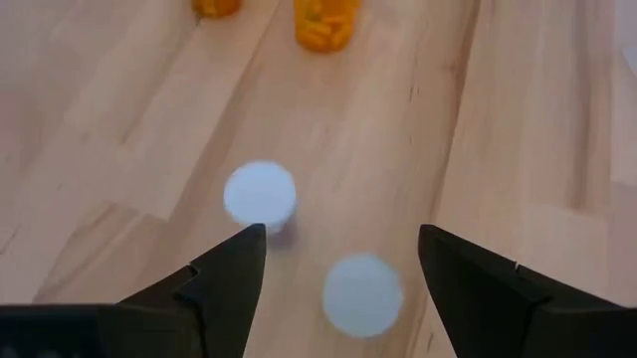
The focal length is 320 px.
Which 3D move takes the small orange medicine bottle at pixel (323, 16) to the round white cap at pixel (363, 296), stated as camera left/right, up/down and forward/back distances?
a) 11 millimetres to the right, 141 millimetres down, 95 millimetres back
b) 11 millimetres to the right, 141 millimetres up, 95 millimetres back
a)
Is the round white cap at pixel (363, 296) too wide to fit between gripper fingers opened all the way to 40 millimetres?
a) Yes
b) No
b)
